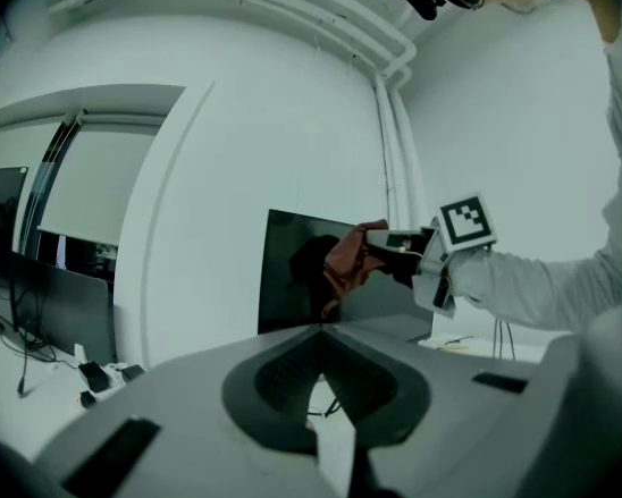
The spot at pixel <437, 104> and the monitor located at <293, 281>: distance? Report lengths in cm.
about 168.4 cm
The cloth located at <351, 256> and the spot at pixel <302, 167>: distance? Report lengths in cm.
about 53.3 cm
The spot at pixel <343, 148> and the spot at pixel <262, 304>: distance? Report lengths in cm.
about 81.6 cm
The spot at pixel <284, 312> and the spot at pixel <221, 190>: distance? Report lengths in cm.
about 45.1 cm
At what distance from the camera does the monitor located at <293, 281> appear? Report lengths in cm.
about 36.2 cm
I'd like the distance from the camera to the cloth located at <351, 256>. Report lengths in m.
about 0.289 m
